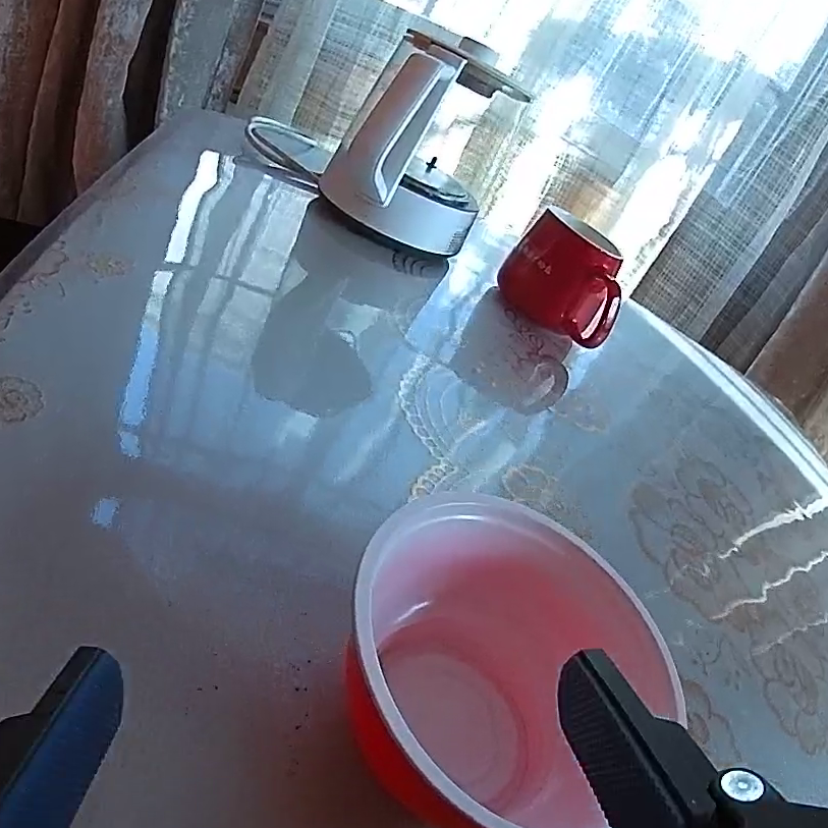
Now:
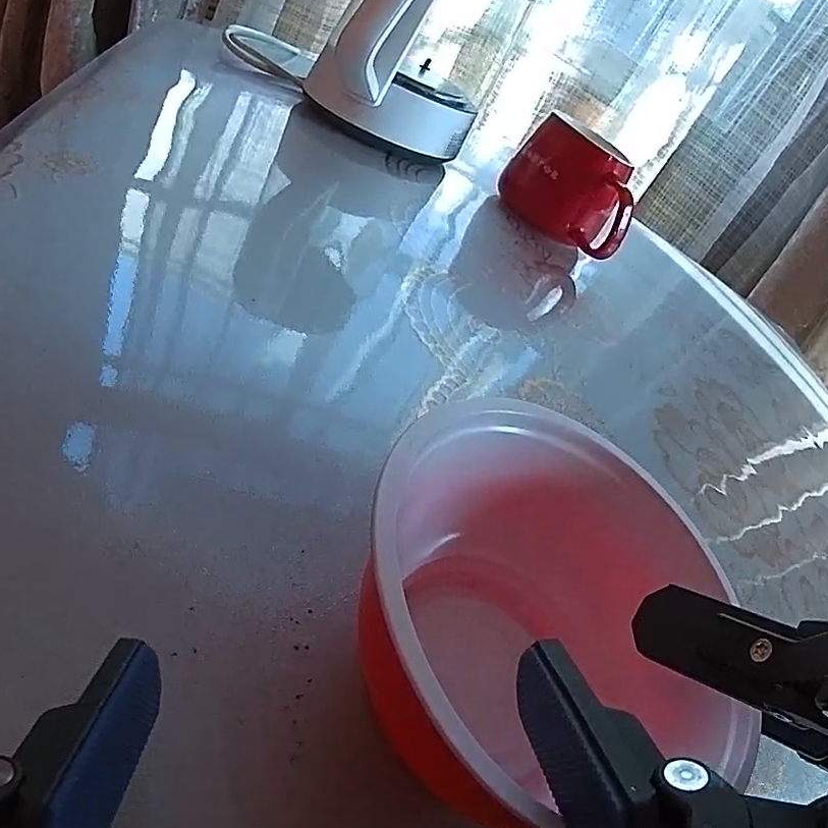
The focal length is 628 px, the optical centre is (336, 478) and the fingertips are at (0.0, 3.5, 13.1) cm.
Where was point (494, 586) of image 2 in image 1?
[462, 646]
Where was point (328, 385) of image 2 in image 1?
[337, 467]
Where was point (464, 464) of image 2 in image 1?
[435, 546]
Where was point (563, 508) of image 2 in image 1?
[526, 584]
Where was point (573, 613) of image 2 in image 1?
[534, 672]
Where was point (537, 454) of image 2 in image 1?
[500, 539]
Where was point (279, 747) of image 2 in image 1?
[279, 767]
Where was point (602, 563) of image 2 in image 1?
[560, 632]
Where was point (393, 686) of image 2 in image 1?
[370, 725]
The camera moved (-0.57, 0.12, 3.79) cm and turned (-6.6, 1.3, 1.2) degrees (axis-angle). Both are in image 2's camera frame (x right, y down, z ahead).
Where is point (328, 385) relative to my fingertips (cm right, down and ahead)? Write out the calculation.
In image 1: (337, 467)
Lens distortion: small
Without the rotation = (337, 467) rotated by (6.6, -1.3, -1.2) degrees = (322, 394)
Shift in y = 394 - 385 = 9 px, too small to triangulate
Depth ~ 21.7 cm
Right of the camera = (x - centre x) * depth / focal length = (328 - 336) * 21.7 / 628 = -0.3 cm
Down from the camera = (y - centre y) * depth / focal length = (385 - 478) * 21.7 / 628 = -3.2 cm
Offset = (right, down, depth) - fingertips = (-0.3, -3.2, 21.7) - (0.0, 3.5, 13.1) = (-0.3, -6.7, 8.6) cm
Is that point where the fingertips would close? no
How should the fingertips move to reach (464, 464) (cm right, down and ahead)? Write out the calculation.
In image 1: (435, 546)
Lens distortion: small
Without the rotation = (435, 546) rotated by (6.6, -1.3, -1.2) degrees = (421, 471)
Shift in x = 421 - 464 = -43 px
Pixels from centre = 421 - 336 = 85 px
Depth = (focal length * move right - pixels from centre * move ahead) / shift = (628 * (-0.57) - 85 * 3.79) / (-43) = (-357.96 - 322.15) / (-43) = -680.11 / (-43) = 15.8 cm
Right of the camera = (x - centre x) * depth / focal length = (464 - 336) * 15.8 / 628 = 3.2 cm
Down from the camera = (y - centre y) * depth / focal length = (464 - 478) * 15.8 / 628 = -0.4 cm
Offset = (right, down, depth) - fingertips = (3.2, -0.4, 15.8) - (0.0, 3.5, 13.1) = (3.2, -3.9, 2.7) cm
Is that point where the fingertips would close? no
